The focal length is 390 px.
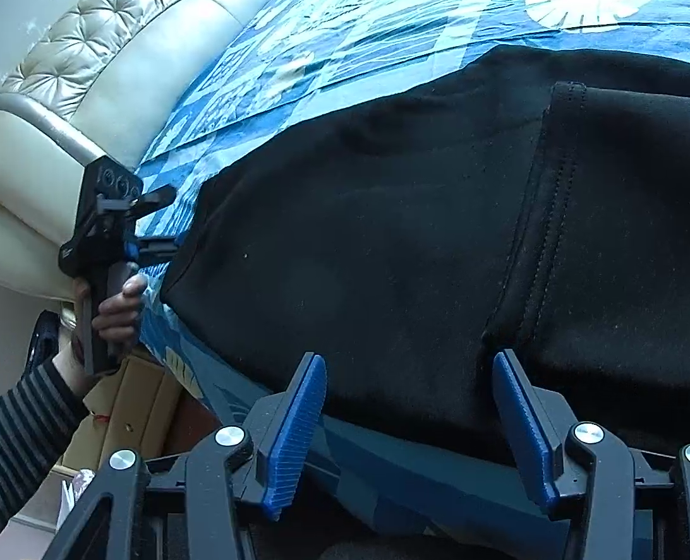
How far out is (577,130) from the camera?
133 millimetres

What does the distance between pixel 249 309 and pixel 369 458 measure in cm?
11.9

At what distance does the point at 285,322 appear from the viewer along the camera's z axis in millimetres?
216

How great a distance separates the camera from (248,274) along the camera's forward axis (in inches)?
10.17

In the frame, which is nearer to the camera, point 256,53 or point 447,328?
point 447,328

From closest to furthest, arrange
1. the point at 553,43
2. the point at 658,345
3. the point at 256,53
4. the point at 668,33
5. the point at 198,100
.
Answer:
the point at 658,345
the point at 668,33
the point at 553,43
the point at 256,53
the point at 198,100

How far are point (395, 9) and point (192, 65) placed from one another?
32.02 inches

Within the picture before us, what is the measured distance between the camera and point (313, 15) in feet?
2.113

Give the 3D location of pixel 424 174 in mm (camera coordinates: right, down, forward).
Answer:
(42, -58, 203)

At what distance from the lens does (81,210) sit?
1.031 ft

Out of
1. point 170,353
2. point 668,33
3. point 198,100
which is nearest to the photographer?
point 668,33

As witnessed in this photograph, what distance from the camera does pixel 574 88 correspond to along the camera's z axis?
13.6 centimetres

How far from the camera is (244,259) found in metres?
0.271

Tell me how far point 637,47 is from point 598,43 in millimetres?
29

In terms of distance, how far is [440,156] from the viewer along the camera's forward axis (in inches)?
7.95

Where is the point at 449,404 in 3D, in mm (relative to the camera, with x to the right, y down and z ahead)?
(37, 46, 132)

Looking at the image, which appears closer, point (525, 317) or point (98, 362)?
point (525, 317)

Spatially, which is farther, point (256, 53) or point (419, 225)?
point (256, 53)

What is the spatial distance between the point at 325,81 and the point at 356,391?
0.363 metres

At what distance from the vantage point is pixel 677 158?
0.329ft

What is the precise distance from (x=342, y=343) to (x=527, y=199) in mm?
106

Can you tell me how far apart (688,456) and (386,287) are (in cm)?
14.6

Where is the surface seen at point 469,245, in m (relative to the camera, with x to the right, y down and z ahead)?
(0.054, -0.015, 0.163)
